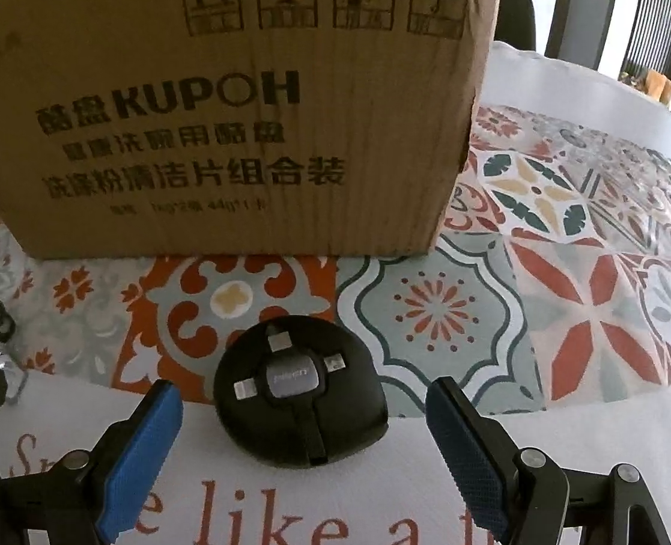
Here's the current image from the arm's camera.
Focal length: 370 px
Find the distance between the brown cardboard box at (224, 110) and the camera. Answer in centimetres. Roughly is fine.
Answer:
11 centimetres, roughly.
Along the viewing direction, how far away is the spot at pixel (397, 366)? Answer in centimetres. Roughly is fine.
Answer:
The spot at pixel (397, 366) sits about 14 centimetres away.
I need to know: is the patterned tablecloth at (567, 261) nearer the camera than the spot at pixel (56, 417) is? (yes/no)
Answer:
no
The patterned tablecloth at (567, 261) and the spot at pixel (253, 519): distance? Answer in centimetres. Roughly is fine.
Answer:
My estimate is 20 centimetres.
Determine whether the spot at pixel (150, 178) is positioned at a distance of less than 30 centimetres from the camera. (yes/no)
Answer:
yes
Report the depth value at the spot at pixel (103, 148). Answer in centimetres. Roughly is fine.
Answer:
It's 12 centimetres away.
